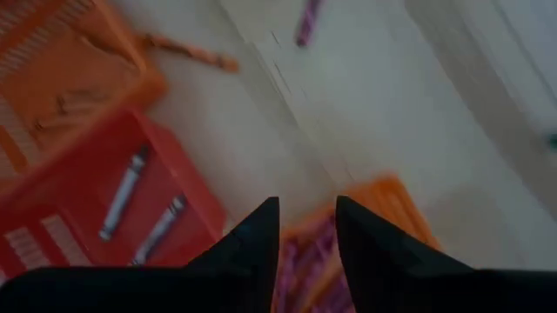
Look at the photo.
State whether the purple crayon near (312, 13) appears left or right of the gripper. The purple crayon near (312, 13)? right.
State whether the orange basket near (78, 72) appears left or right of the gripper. The orange basket near (78, 72)? left.
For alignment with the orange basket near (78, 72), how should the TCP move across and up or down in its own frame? The gripper should go 181 millimetres to the left and 40 millimetres up.
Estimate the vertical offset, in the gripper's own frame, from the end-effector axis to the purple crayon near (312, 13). The up/down offset of the purple crayon near (312, 13) from the tool axis, in the gripper's own frame, is 82 millimetres up.
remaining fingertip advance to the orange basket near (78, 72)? 149 millimetres along the approach axis.
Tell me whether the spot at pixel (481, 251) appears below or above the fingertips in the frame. The spot at pixel (481, 251) appears below the fingertips in the frame.
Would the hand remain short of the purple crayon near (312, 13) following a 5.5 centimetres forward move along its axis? Yes
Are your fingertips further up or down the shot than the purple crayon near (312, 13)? In the shot, the fingertips appear further down.
